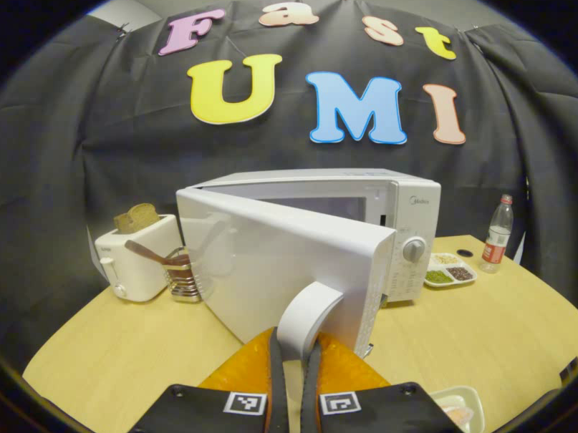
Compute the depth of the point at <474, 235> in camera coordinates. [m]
roughly 0.765 m
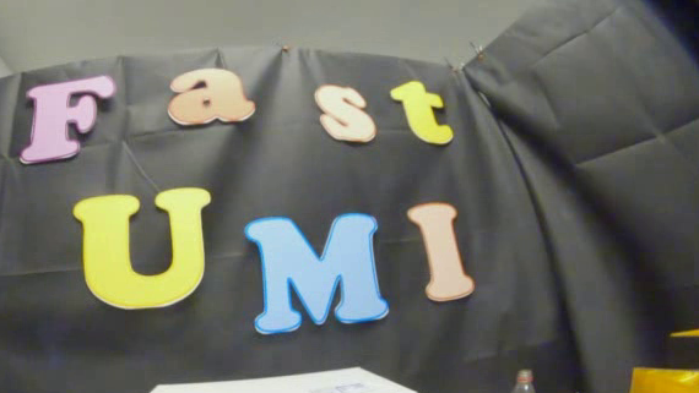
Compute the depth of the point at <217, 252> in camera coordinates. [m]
roughly 0.942 m
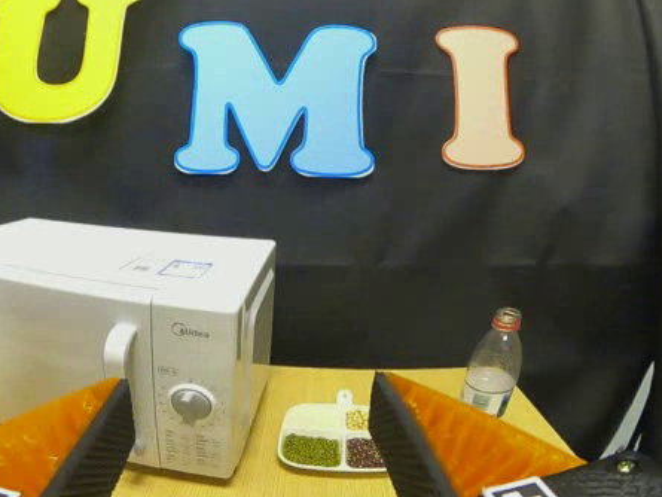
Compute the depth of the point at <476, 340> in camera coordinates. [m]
roughly 0.849 m
